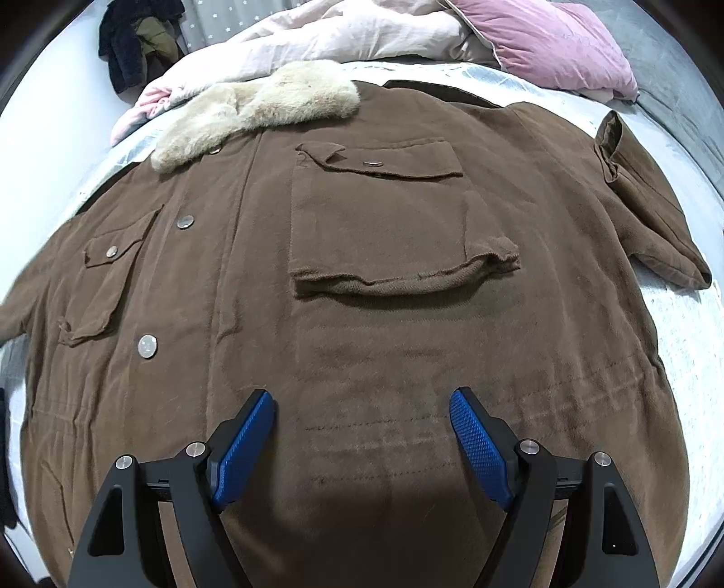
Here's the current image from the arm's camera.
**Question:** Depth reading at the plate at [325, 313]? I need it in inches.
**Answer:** Plate not visible.

**Question:** At which pixel can you see a brown coat, and how far away, in inches?
**Answer:** [362, 316], 4.9 inches

